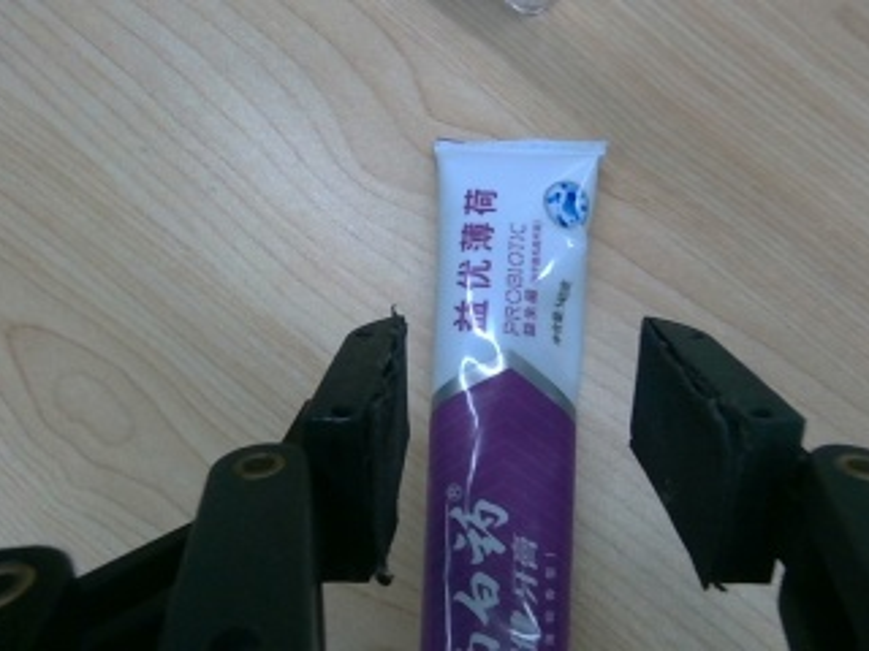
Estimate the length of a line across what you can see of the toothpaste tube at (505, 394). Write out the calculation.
Real size ≈ 3.5 cm
Edge pixels: (434, 393), (578, 397)
Apparent size = √((578 - 434)² + (397 - 393)²) = 144 px
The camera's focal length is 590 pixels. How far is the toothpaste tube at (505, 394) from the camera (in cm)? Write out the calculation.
Distance = focal length × real size / apparent size = 590 × 3.5 / 144 = 14.3 cm
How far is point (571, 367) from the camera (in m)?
0.146
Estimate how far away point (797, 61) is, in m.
0.175
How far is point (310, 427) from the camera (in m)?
0.070
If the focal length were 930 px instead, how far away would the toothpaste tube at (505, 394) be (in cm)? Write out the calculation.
Distance = focal length × real size / apparent size = 930 × 3.5 / 144 = 22.6 cm
